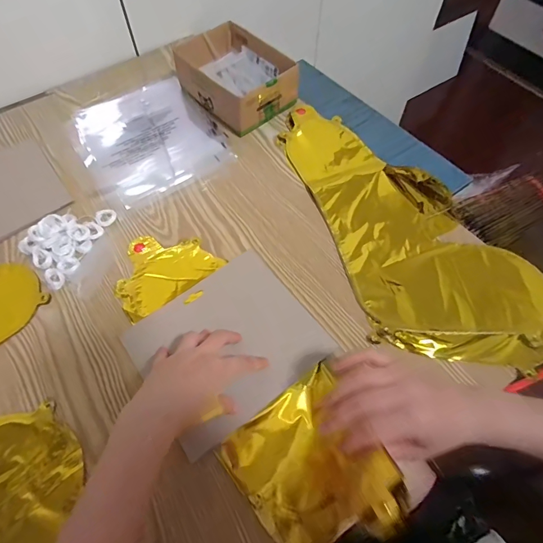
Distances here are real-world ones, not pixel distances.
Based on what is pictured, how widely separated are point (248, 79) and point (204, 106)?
0.087 metres

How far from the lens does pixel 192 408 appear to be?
322 millimetres

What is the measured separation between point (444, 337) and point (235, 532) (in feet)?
0.953

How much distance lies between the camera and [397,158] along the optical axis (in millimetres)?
654

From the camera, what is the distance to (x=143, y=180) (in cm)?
54.1

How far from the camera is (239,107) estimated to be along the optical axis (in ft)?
1.797

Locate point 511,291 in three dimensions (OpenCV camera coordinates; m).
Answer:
(0.277, 0.022, 0.453)

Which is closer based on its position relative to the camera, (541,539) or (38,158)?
(38,158)

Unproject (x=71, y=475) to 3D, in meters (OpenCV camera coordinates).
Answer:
(-0.193, 0.197, 0.354)

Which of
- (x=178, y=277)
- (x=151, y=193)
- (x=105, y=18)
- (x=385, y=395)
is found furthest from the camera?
(x=105, y=18)

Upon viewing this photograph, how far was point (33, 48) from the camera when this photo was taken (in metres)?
0.595

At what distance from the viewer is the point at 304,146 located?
57.6 cm

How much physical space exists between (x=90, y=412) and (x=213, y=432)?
131mm

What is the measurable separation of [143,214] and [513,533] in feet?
2.623

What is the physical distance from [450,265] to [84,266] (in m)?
0.455

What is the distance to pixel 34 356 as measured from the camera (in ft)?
1.358

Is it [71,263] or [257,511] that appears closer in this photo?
[257,511]

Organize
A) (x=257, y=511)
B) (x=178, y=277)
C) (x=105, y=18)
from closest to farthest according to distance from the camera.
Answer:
1. (x=257, y=511)
2. (x=178, y=277)
3. (x=105, y=18)

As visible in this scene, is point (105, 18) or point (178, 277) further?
point (105, 18)

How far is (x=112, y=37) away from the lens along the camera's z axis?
2.150 ft

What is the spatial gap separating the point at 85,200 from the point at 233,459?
1.313ft

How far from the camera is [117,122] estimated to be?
0.600m

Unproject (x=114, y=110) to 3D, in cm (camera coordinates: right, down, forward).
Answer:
(-26.8, -27.5, 61.5)
